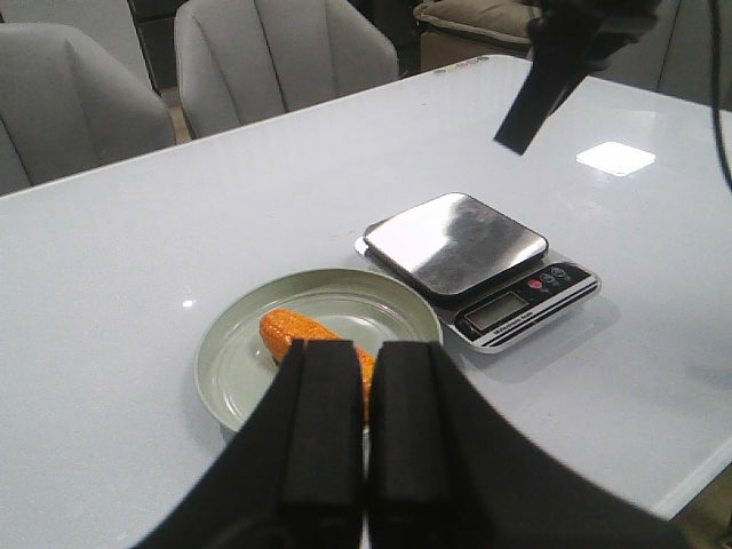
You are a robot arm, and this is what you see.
Checking point (653, 498) against point (604, 345), the one with less depth is point (653, 498).
Straight-line distance, point (213, 187) to point (604, 345): 20.6 inches.
In camera coordinates, point (32, 472) has a depth of 15.9 inches.
